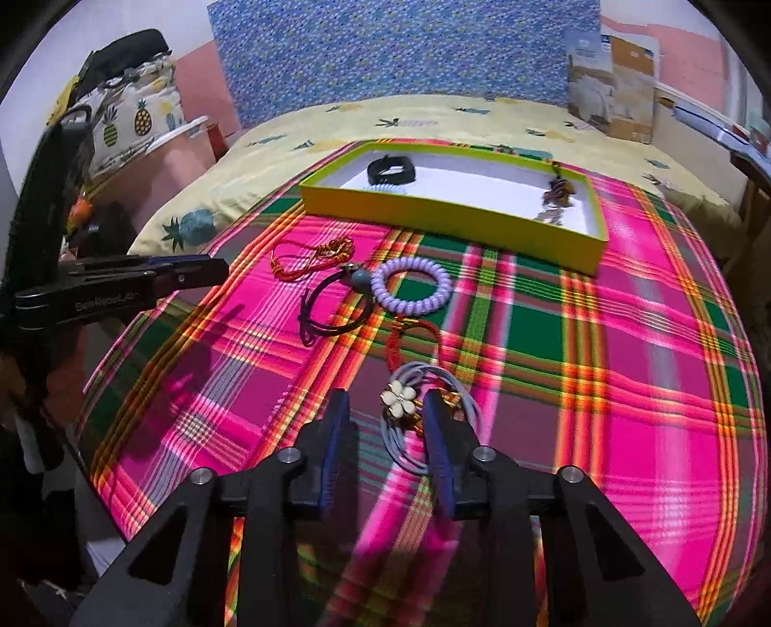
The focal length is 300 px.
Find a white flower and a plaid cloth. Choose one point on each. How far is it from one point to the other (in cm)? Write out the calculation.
White flower: at (397, 397), depth: about 12.7 cm
Plaid cloth: at (625, 375), depth: about 13.3 cm
Difference in the image plane: about 14.0 cm
Depth difference = 13.3 - 12.7 = 0.6 cm
Straight-line distance = sqrt(difference in the image plane^2 + depth difference^2) = sqrt(14.0^2 + 0.6^2) = 14.0 cm
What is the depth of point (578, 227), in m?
0.229
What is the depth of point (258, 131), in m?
1.011
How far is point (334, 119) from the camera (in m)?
0.928
